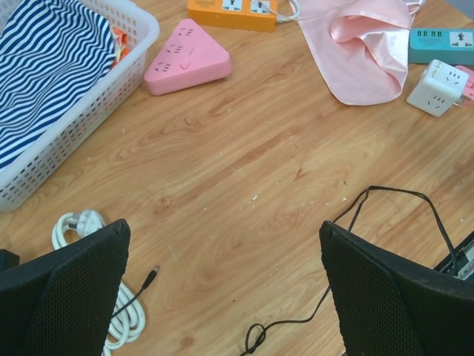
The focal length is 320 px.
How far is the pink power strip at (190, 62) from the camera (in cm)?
51.0
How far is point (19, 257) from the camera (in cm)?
36.1
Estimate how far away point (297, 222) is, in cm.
43.0
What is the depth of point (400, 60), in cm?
53.5
